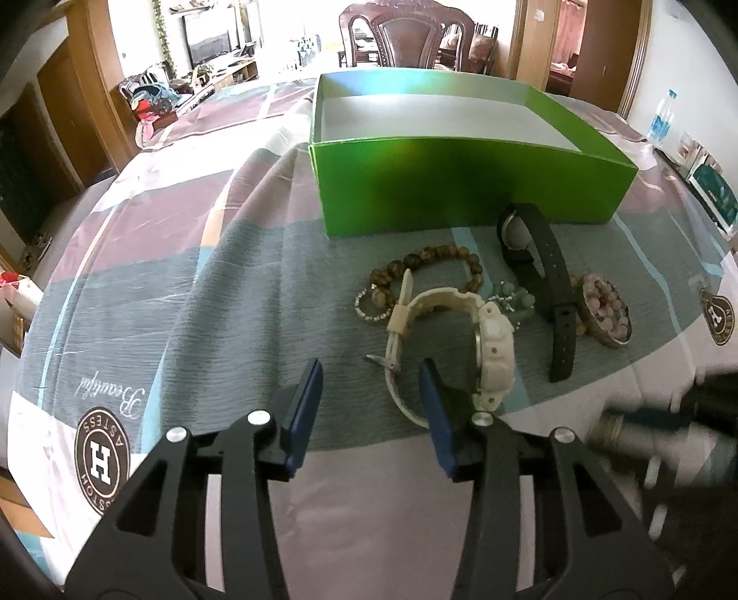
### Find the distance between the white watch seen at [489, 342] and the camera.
0.106 m

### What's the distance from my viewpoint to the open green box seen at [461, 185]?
0.162 m

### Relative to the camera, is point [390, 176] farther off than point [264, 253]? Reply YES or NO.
NO

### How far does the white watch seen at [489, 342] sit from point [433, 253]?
0.085 m

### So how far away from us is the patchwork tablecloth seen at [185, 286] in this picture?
0.173 m

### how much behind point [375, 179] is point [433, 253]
0.024 m

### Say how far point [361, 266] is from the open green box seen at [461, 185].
0.082 m

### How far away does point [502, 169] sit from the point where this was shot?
0.152 m

